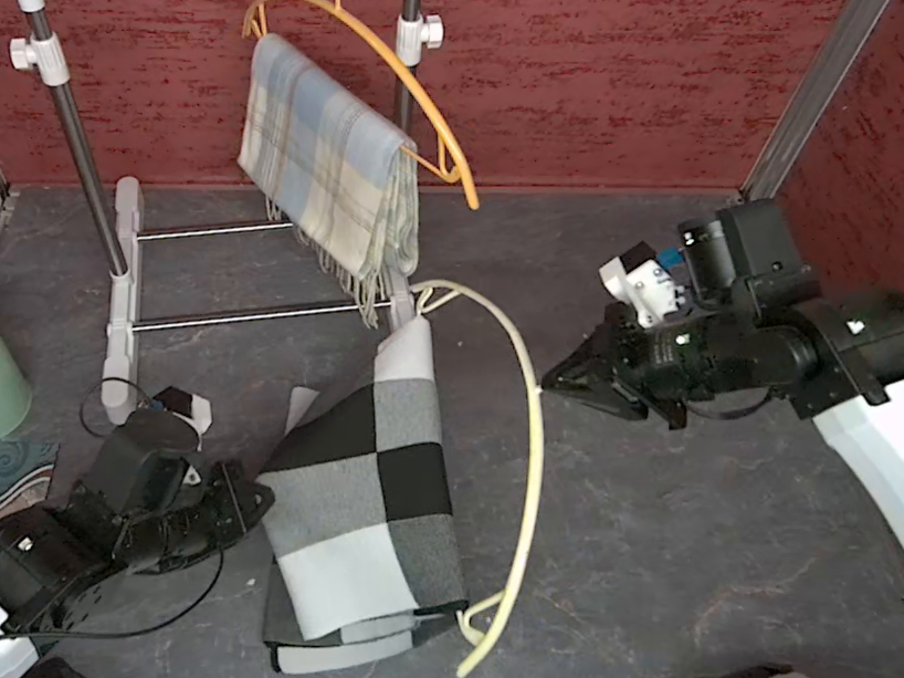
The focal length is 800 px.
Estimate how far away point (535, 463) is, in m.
0.67
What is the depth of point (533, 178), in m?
1.26
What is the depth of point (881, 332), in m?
0.46
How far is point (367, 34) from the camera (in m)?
0.77
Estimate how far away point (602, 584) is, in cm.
86.6
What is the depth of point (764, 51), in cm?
108.5
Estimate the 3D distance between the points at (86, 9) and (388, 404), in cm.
64.7
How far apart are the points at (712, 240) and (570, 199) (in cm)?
68.7
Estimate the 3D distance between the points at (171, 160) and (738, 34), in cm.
81.9
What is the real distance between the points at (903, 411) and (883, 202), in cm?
68.3
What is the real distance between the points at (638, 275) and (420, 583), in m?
0.32
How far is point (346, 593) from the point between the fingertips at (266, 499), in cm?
11.2
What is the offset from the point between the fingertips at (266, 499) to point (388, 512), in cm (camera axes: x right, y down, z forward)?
11.4, 0.2, -3.3
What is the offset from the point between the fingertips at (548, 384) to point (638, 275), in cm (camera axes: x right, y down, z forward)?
6.6, -9.4, -3.1
